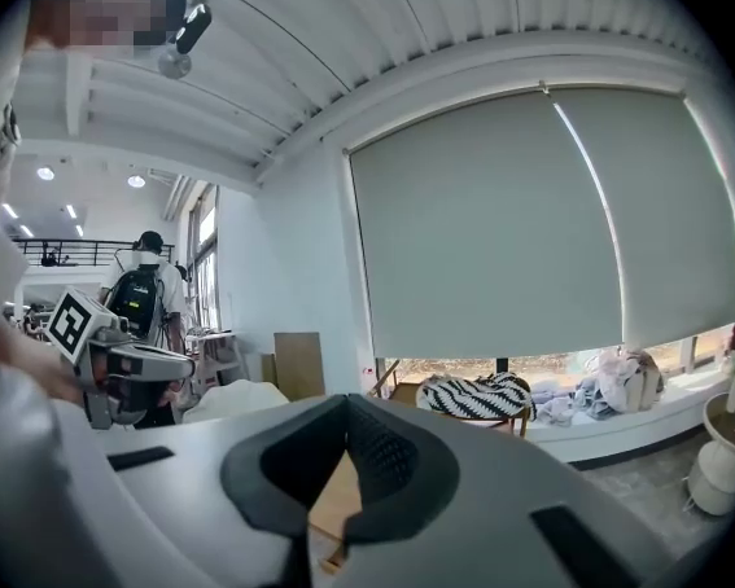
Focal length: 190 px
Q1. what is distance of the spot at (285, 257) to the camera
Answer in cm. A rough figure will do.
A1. 172 cm

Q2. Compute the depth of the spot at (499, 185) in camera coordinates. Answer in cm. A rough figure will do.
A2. 104 cm

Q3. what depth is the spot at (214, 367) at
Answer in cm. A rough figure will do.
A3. 153 cm

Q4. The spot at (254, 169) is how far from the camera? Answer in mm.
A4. 1863 mm

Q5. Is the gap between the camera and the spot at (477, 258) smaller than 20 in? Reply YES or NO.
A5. NO

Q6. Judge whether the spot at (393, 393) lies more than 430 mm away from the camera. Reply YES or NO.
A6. YES

